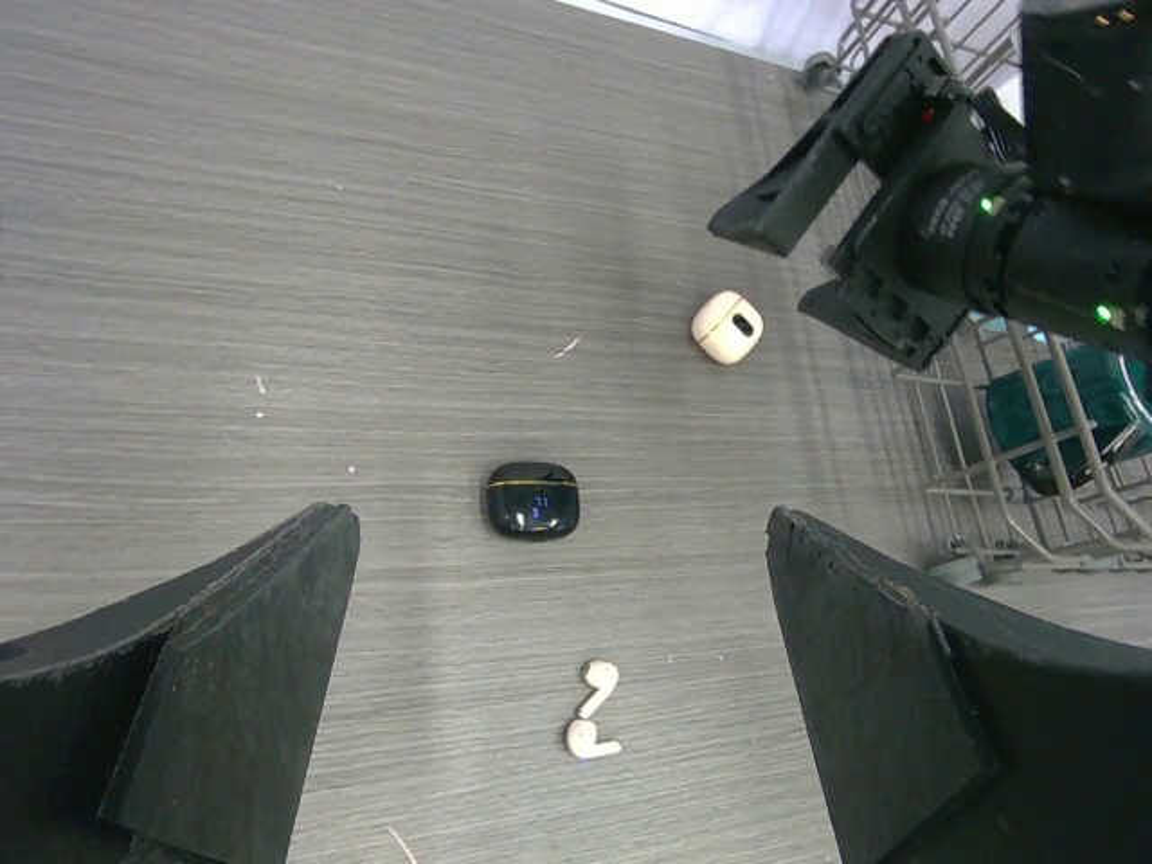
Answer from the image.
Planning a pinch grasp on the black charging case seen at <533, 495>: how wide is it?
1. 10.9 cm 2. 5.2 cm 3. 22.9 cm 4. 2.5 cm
2
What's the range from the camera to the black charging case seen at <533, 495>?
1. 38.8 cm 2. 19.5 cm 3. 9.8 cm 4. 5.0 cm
1
